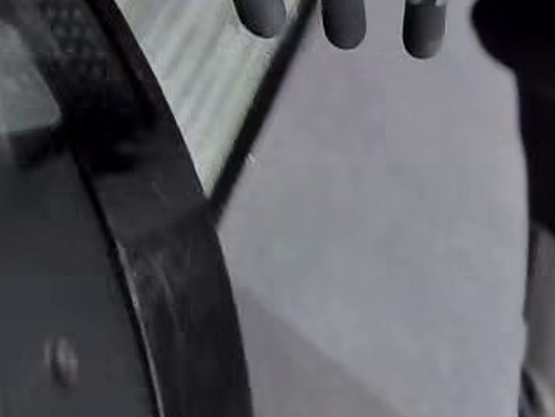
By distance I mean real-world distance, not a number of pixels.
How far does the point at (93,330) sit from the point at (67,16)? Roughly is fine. ~8 cm
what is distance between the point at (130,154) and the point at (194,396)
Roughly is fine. ~7 cm
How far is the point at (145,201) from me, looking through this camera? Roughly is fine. ~15 cm
